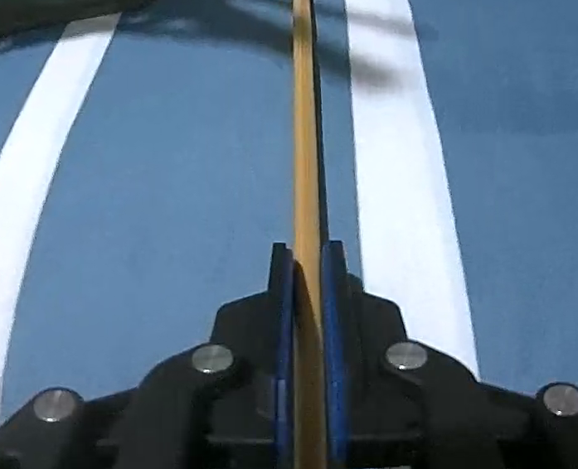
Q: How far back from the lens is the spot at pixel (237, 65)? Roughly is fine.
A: About 19 centimetres.
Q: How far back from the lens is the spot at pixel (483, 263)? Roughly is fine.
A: About 14 centimetres.
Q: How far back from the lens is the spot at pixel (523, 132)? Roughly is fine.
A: About 16 centimetres.
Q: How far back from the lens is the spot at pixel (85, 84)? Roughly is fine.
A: About 19 centimetres.
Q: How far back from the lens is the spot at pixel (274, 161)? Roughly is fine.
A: About 16 centimetres.
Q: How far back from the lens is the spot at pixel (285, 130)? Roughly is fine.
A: About 17 centimetres.
